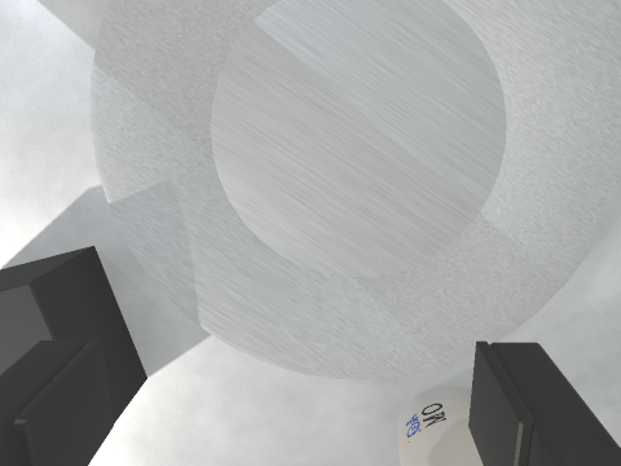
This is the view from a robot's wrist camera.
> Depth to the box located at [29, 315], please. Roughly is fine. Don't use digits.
Nine inches.
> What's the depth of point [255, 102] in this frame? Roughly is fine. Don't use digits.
Ten inches.
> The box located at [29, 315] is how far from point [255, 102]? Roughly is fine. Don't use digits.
Six inches.
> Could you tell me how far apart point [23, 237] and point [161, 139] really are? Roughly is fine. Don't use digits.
Four inches.
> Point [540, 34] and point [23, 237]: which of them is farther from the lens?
Point [23, 237].
